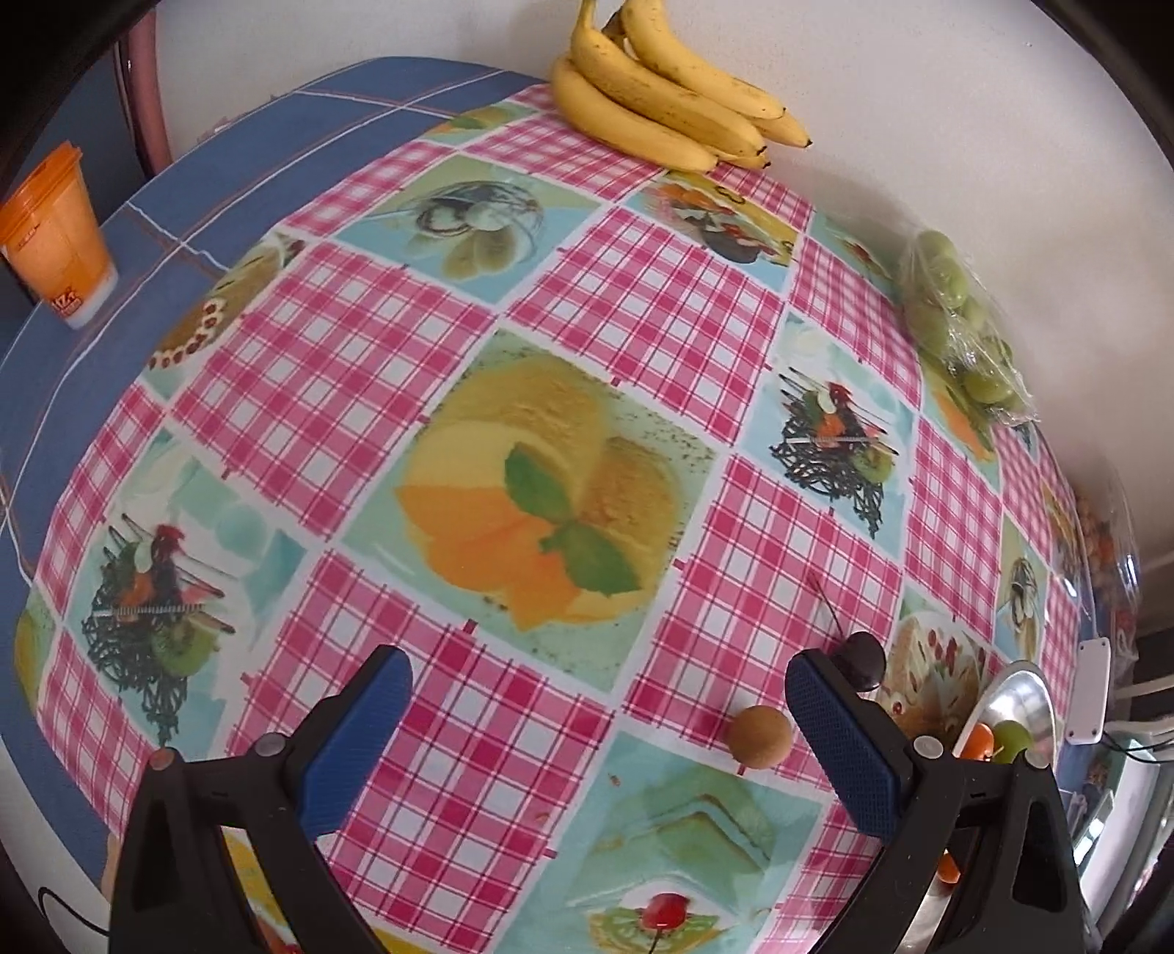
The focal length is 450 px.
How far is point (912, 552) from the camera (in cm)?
21.4
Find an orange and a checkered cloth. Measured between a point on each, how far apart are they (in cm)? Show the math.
Orange: pixel (442, 511), depth ≈ 16.1 cm
Checkered cloth: pixel (483, 766), depth ≈ 13.7 cm
Difference across the image ≈ 9.1 cm
Depth difference = 16.1 − 13.7 = 2.4 cm
Total distance = √(difference across the image² + depth difference²) = √(9.1² + 2.4²) = 9.4 cm
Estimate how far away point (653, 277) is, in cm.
22.1
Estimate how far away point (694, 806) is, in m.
0.149
